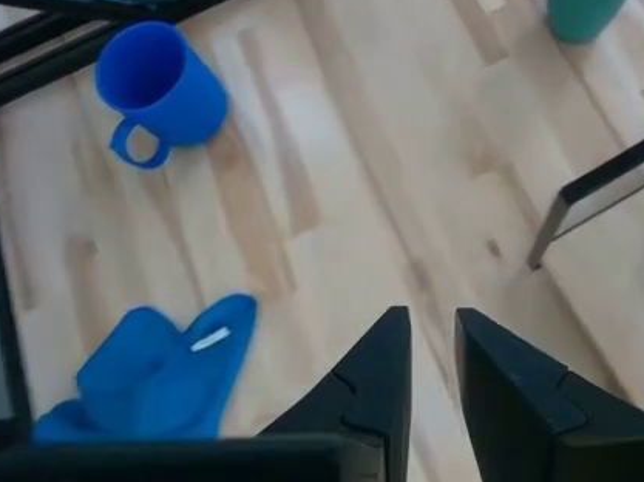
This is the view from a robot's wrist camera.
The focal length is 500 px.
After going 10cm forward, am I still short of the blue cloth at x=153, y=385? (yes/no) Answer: yes
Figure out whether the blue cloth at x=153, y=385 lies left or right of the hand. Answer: left
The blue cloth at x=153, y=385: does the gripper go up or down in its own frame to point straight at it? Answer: down
